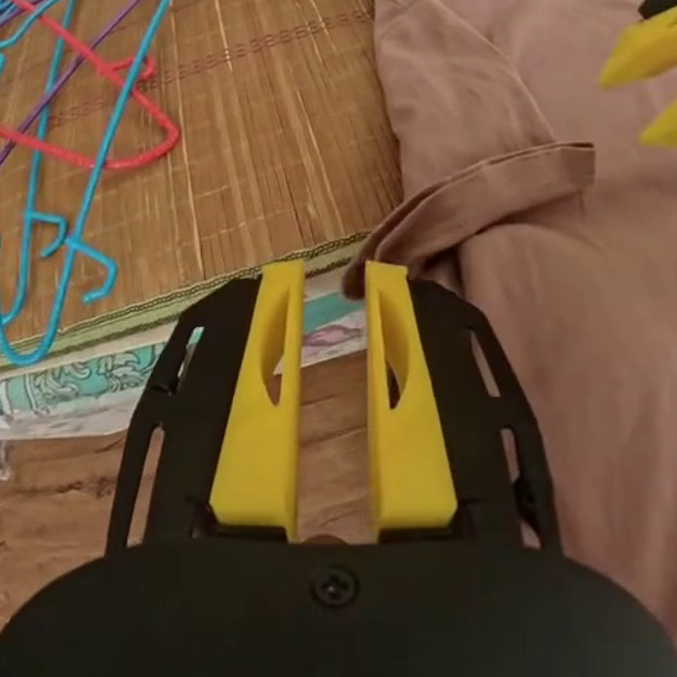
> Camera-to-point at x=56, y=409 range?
23.6 centimetres.
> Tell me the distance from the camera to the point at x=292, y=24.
23.0 centimetres.
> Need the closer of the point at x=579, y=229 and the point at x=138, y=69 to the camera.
The point at x=579, y=229.
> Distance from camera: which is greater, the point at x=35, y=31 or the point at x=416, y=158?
The point at x=35, y=31.
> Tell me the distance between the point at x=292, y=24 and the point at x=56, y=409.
30.6 centimetres.
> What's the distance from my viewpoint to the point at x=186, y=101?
22.4 centimetres.
